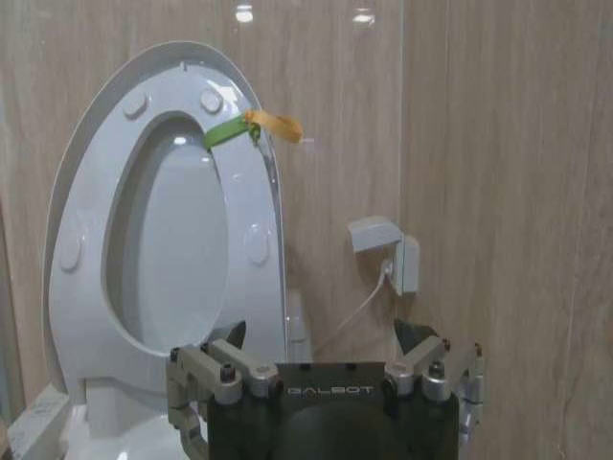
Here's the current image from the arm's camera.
**Question:** From this vantage point, how far off is the surface at x=47, y=240? Measure in cm.
**Answer:** 49.6 cm

**Question:** Please report the distance between the lens and the surface at x=605, y=115. Measure in cm.
**Answer:** 28.1 cm

**Question:** The surface at x=382, y=199 — depth? Measure in cm.
**Answer:** 86.0 cm

**Question:** Can you tell me which is farther away, the surface at x=330, y=197 or the surface at x=173, y=440?
**Answer:** the surface at x=330, y=197

**Question:** What's the depth of the surface at x=388, y=257 in this frame? Measure in cm.
**Answer:** 75.9 cm

**Question:** The surface at x=274, y=244 is how far from the camera? Measure in cm.
**Answer:** 48.8 cm

**Question:** What's the distance between the surface at x=47, y=240 and the surface at x=274, y=244? Measure in cm.
**Answer:** 36.9 cm

